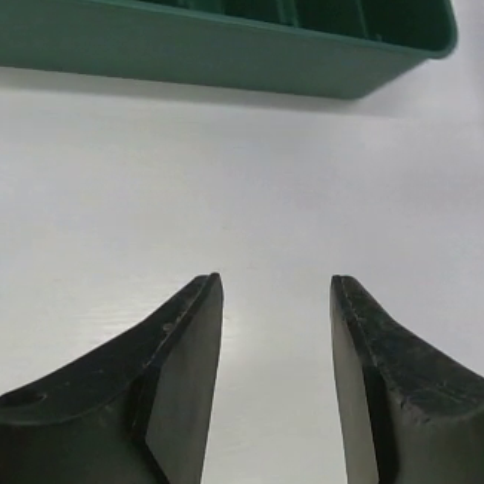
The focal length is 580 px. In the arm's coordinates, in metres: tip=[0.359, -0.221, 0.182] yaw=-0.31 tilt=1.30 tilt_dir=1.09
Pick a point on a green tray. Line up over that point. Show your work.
Green tray: at (321, 12)
Where the gripper would land: (109, 363)
Error right in the image ≈ 0.103 m
Error up in the image ≈ 0.228 m
Image right, in the arm's axes = (cos(yaw), sin(yaw)) = (cos(-0.31), sin(-0.31)) = (0.952, -0.305)
Image up, in the arm's axes = (-sin(yaw), cos(yaw)) = (0.305, 0.952)
Move = error right · image right + error up · image up = 0.103 · (0.952, -0.305) + 0.228 · (0.305, 0.952) = (0.168, 0.186) m
Target = tip + move = (0.359, -0.221) + (0.168, 0.186) = (0.527, -0.035) m
Distance to move = √(0.168² + 0.186²) = 0.251 m
Already lined up (within 0.02 m)? 0.251 ≥ 0.02, so no
